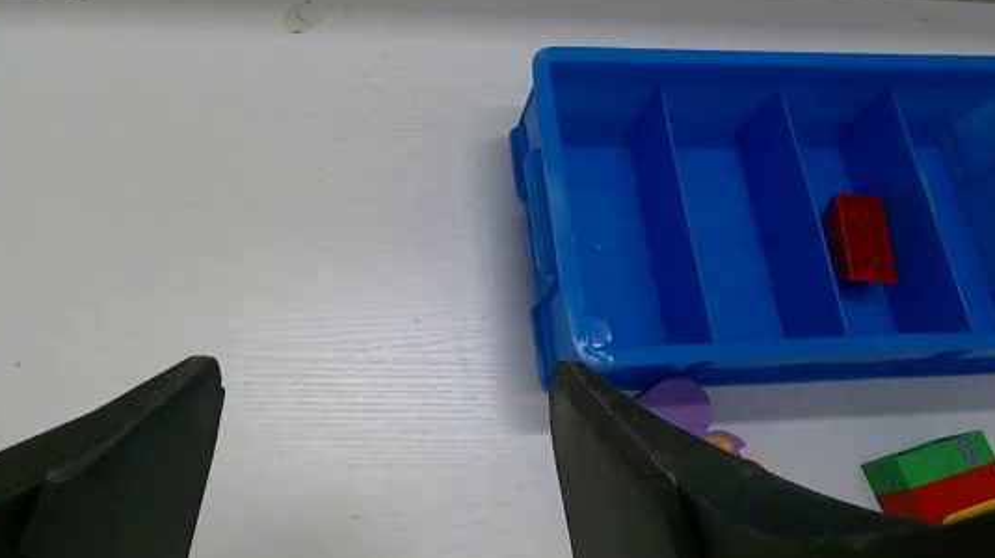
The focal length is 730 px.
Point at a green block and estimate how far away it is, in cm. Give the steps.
Location: (940, 458)
Edge pixels: (870, 481), (987, 444)
Size in pixels = sqrt((987 - 870)^2 + (481 - 444)^2) = 123 px
Actual size ≈ 7.0 cm
Depth = focal length * actual size / size in pixels = 730 * 7.0 / 123 = 41.5 cm
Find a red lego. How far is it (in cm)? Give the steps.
Location: (854, 220)
Edge pixels: (849, 194), (866, 281)
Size in pixels = sqrt((866 - 849)^2 + (281 - 194)^2) = 89 px
Actual size ≈ 6.2 cm
Depth = focal length * actual size / size in pixels = 730 * 6.2 / 89 = 50.9 cm
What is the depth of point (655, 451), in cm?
9.4
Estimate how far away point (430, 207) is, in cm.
49.2
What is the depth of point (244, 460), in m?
0.423
